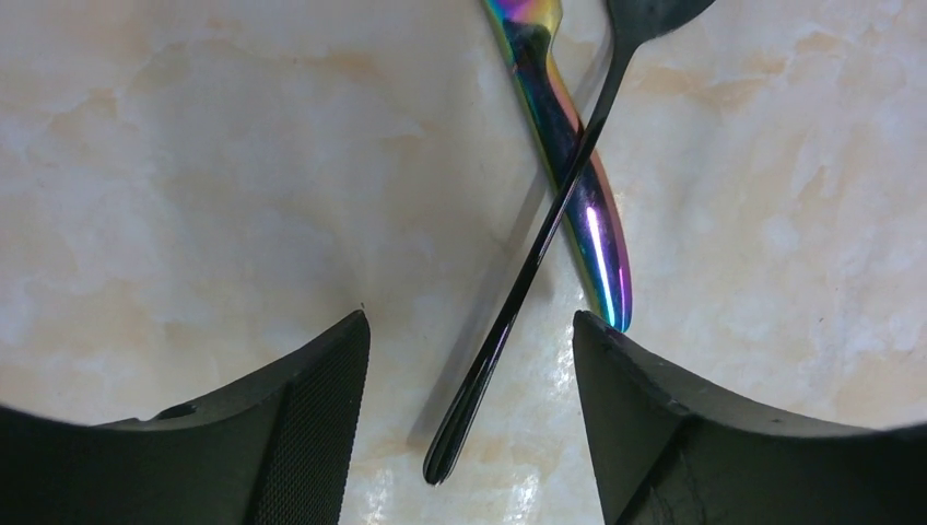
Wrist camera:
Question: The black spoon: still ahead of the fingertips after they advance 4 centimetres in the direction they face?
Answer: yes

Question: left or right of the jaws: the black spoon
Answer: Right, that's it.

